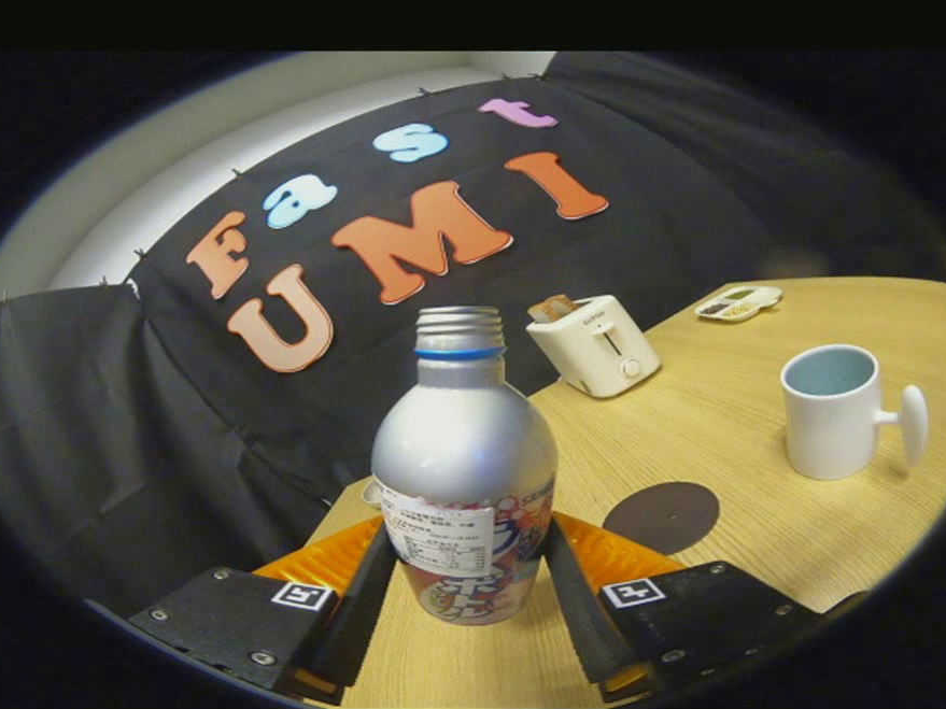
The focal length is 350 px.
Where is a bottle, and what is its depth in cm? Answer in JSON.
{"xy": [465, 467], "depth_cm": 9.3}
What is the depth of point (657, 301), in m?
0.71
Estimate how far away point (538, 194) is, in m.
0.66
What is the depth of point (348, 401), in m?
0.93
